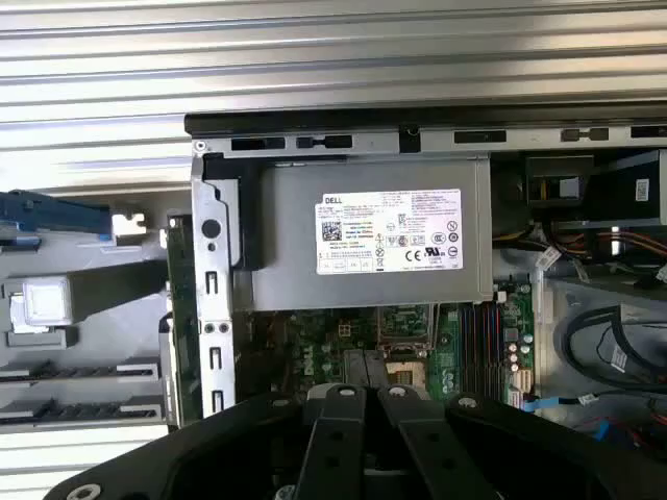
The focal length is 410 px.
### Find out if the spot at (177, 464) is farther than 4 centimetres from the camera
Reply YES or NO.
YES

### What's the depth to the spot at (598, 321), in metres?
0.371 metres

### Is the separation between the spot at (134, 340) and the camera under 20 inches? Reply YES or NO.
YES

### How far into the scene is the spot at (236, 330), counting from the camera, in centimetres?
21.1 centimetres

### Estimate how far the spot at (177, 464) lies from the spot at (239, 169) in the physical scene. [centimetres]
14.9 centimetres

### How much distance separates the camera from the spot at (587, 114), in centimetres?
20.9 centimetres

